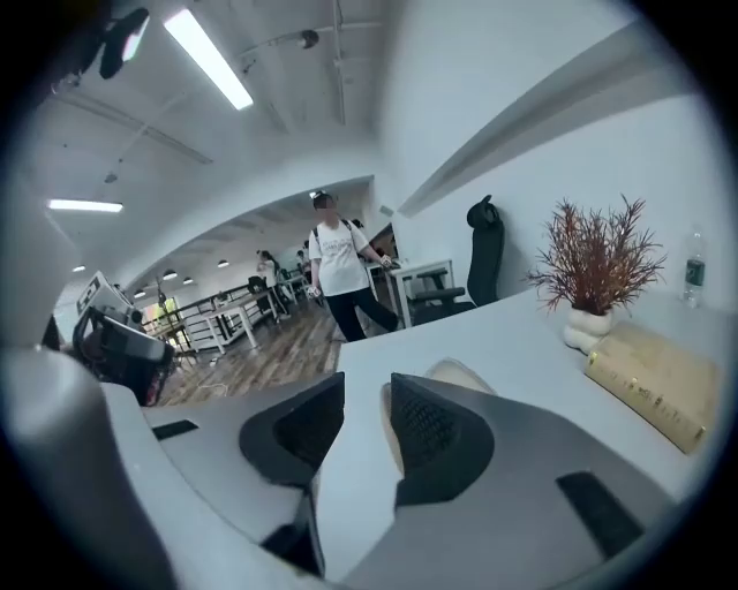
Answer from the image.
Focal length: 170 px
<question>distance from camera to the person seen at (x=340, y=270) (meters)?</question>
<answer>about 1.528 m</answer>
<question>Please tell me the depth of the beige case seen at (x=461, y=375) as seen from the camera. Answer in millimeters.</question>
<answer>about 221 mm</answer>
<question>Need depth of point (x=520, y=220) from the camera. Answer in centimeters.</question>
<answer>about 71.3 cm</answer>
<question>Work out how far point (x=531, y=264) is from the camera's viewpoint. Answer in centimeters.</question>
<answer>about 72.4 cm</answer>
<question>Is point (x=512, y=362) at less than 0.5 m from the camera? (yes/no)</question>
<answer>yes</answer>
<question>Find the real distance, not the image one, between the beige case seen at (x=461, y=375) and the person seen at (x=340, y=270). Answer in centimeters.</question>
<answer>about 139.9 cm</answer>
